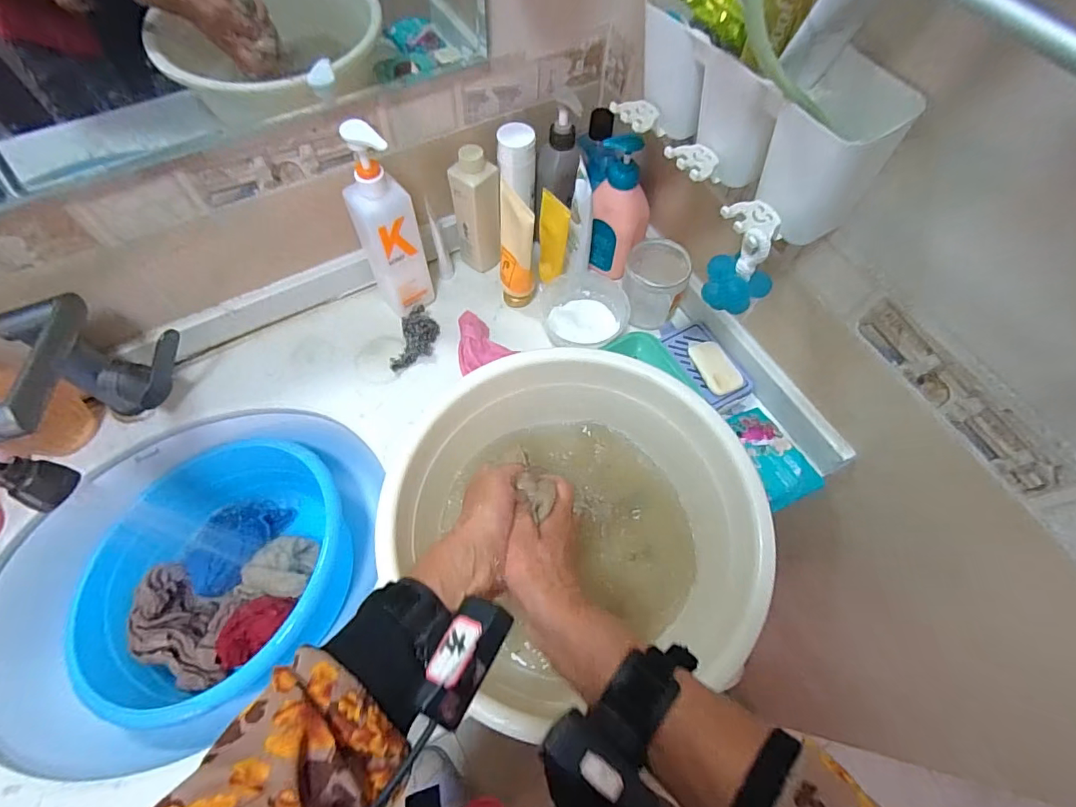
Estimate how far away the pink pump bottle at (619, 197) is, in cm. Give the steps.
Edges: (619, 135), (619, 279)
Real size ≈ 18.6 cm
Apparent size = 279 - 135 = 144 px
Focal length ≈ 500 px
Depth = focal length · real size / apparent size = 500 · 18.6 / 144 = 64.6 cm
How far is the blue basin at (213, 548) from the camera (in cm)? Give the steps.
Edges: (211, 448), (209, 713)
Real size ≈ 32.5 cm
Apparent size = √((211 - 209)² + (713 - 448)²) = 265 px
Depth = focal length · real size / apparent size = 500 · 32.5 / 265 = 61.3 cm
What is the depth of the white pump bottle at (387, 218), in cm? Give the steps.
Edges: (348, 119), (418, 306)
Real size ≈ 23.3 cm
Apparent size = √((418 - 348)² + (306 - 119)²) = 200 px
Depth = focal length · real size / apparent size = 500 · 23.3 / 200 = 58.2 cm
